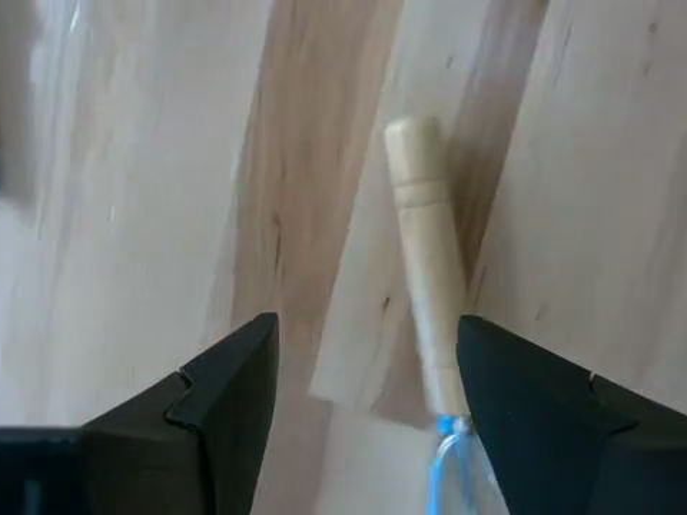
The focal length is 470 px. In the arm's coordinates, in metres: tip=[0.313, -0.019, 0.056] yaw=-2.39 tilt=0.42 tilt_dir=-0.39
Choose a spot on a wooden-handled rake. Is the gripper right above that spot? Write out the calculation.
Wooden-handled rake: at (427, 258)
Going straight down, the gripper lands at: (382, 321)
Offset right in the picture ≈ 0.016 m
Offset up in the picture ≈ 0.021 m
Picture right, in the arm's axes = (cos(yaw), sin(yaw)) = (cos(-2.39), sin(-2.39)) = (-0.731, -0.683)
Picture up, in the arm's axes = (-sin(yaw), cos(yaw)) = (0.683, -0.731)
Move = offset right × picture right + offset up × picture up = 0.016 × (-0.731, -0.683) + 0.021 × (0.683, -0.731) = (0.003, -0.026) m
Goal = tip + move = (0.313, -0.019) + (0.003, -0.026) = (0.316, -0.045) m
Distance to move = √(0.003² + (-0.026)²) = 0.026 m
Lined up (within 0.02 m)? 0.026 ≥ 0.02, so no
